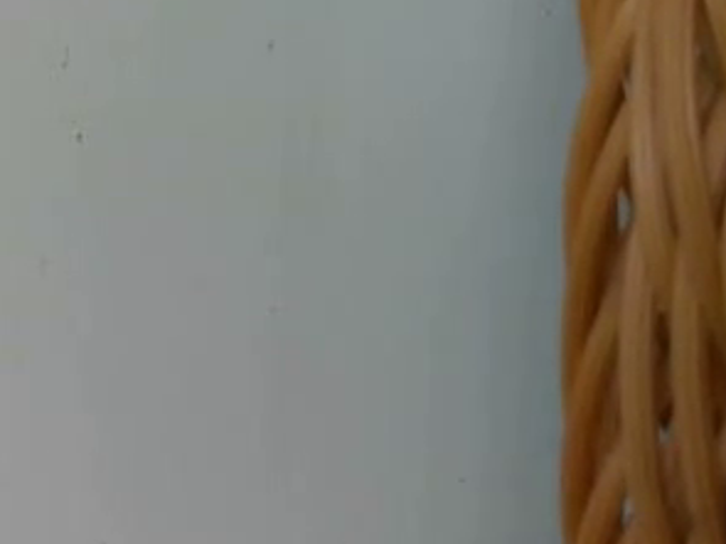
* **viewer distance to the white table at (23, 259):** 21.2 centimeters
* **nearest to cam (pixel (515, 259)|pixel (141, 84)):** pixel (141, 84)
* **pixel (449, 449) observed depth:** 26.9 centimeters
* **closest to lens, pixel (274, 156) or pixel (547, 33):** pixel (274, 156)
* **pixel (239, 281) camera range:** 23.6 centimeters
